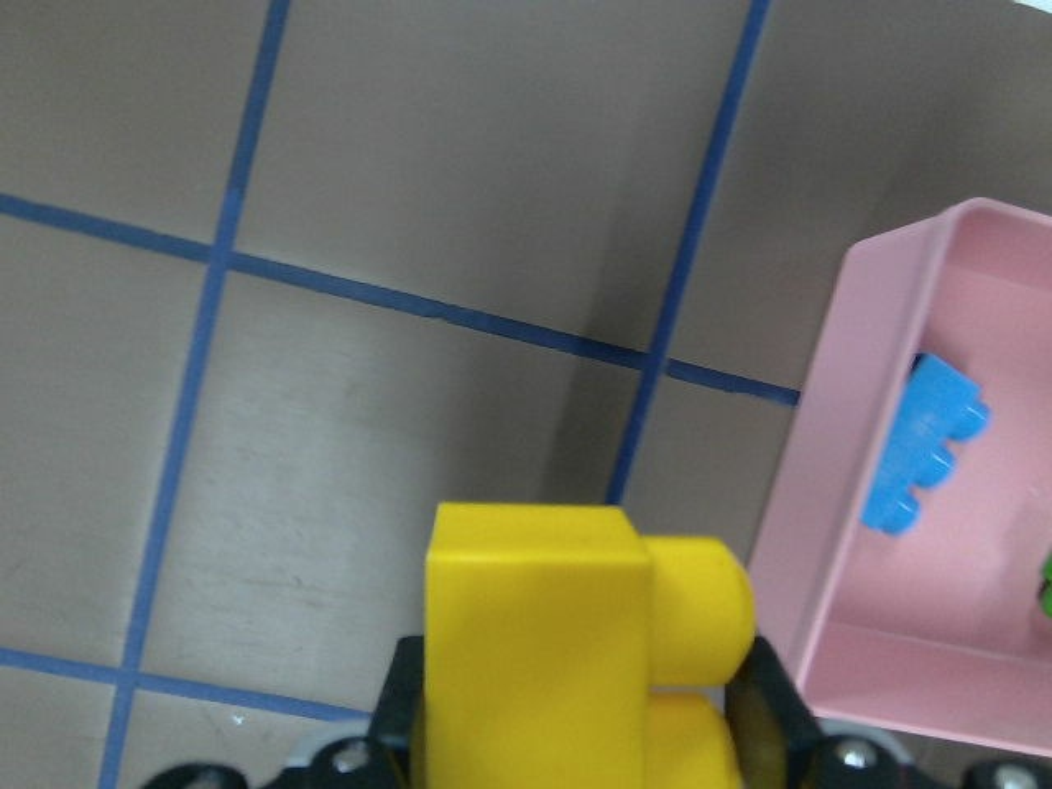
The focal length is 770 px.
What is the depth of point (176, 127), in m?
0.383
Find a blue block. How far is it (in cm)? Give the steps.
Position in the image: (941, 410)
Opposite edges: (895, 533), (959, 373)
Size in pixels = sqrt((959 - 895)^2 + (533 - 373)^2) = 172 px
Physical size ≈ 9.5 cm
Depth = focal length * physical size / size in pixels = 770 * 9.5 / 172 = 42.5 cm
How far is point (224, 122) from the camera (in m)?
0.385
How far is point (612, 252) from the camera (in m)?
0.414
